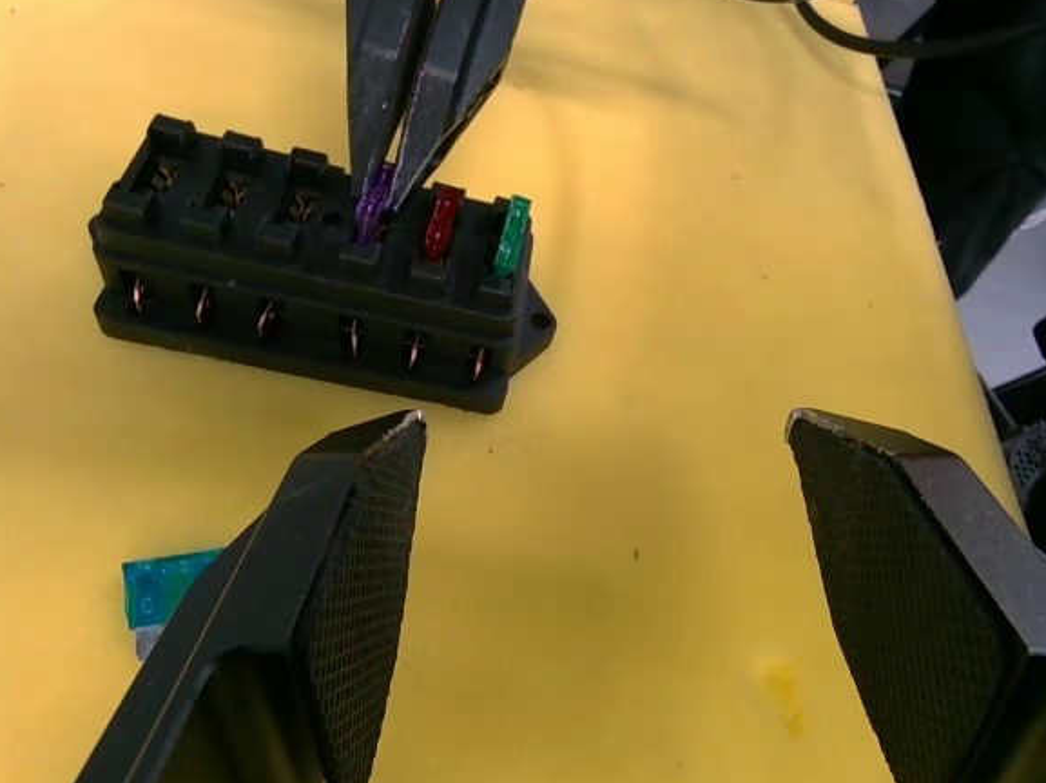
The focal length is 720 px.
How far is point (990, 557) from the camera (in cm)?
6.3
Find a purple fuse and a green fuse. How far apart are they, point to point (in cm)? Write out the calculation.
Purple fuse: at (374, 203), depth ≈ 14.5 cm
Green fuse: at (515, 227), depth ≈ 15.9 cm
Offset in the image plane ≈ 2.8 cm
Depth offset = 15.9 - 14.5 = 1.4 cm
Distance = sqrt(offset in the image plane^2 + depth offset^2) = sqrt(2.8^2 + 1.4^2) = 3.1 cm
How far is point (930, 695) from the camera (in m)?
0.07
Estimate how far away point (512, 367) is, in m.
0.18
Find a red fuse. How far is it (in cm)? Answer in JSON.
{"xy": [439, 234], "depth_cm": 15.4}
